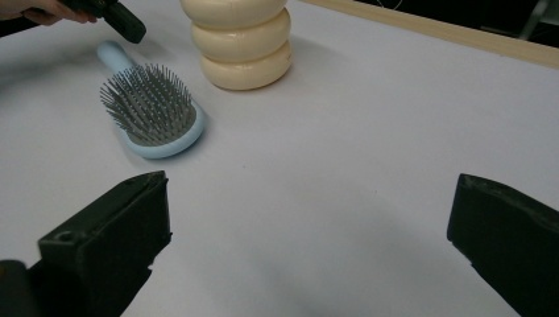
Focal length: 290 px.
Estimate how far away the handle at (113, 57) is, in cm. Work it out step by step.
Physical size ~ 3.0 cm
Edge pixels: (106, 65), (123, 48)
Size in the image = sqrt((123 - 106)**2 + (65 - 48)**2) = 24 px
Distance from the camera = focal length * physical size / size in the image = 290 * 3.0 / 24 = 36.2 cm
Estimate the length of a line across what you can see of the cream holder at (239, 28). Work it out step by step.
Physical size ~ 9.2 cm
Edge pixels: (197, 44), (289, 44)
Size in the image = 289 - 197 = 92 px
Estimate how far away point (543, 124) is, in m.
0.234
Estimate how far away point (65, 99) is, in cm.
32.9
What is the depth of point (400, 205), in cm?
19.7
